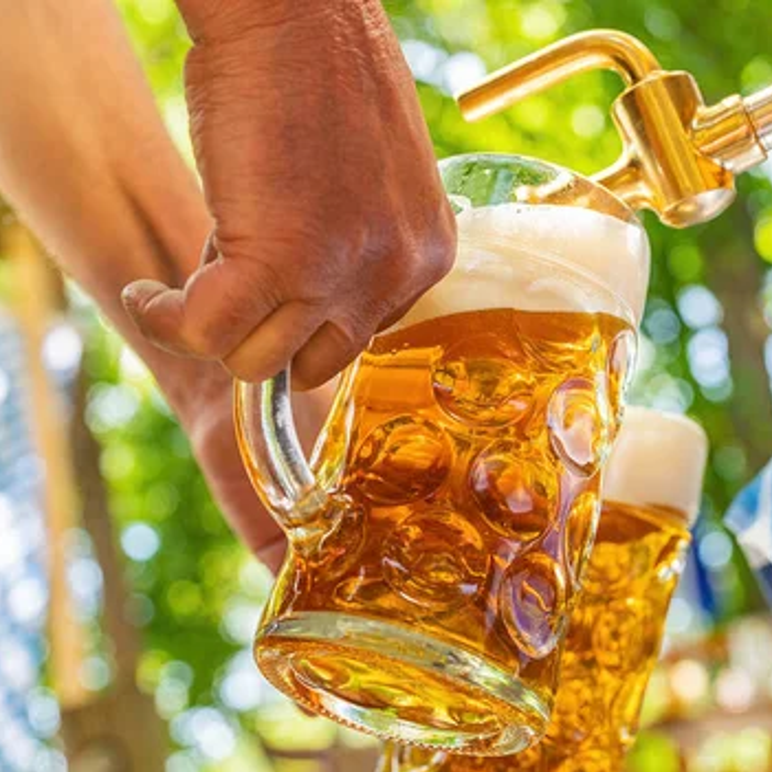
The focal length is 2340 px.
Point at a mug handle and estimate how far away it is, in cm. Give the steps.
Position in the image: (278, 454)
Edges: (254, 383), (302, 531)
Size in pixels = sqrt((302 - 254)**2 + (531 - 383)**2) = 156 px
Physical size ~ 5.0 cm
Distance = focal length * physical size / size in pixels = 2340 * 5.0 / 156 = 75.0 cm
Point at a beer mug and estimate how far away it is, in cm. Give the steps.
Position in the image: (456, 471)
Edges: (364, 731), (566, 172)
Size in pixels = sqrt((566 - 364)**2 + (731 - 172)**2) = 594 px
Physical size ~ 19.8 cm
Distance = focal length * physical size / size in pixels = 2340 * 19.8 / 594 = 78.0 cm
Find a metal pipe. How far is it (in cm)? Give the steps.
Position in the image: (559, 69)
Edges: (458, 100), (643, 45)
Size in pixels = sqrt((643 - 458)**2 + (100 - 45)**2) = 193 px
Physical size ~ 7.4 cm
Distance = focal length * physical size / size in pixels = 2340 * 7.4 / 193 = 89.7 cm
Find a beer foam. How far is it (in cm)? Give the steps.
Position in the image: (542, 265)
Edges: (392, 328), (647, 256)
Size in pixels = sqrt((647 - 392)**2 + (328 - 256)**2) = 265 px
Physical size ~ 9.2 cm
Distance = focal length * physical size / size in pixels = 2340 * 9.2 / 265 = 81.2 cm
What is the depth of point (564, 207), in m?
0.822
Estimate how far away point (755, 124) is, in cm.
85.6
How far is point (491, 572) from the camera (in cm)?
76.4
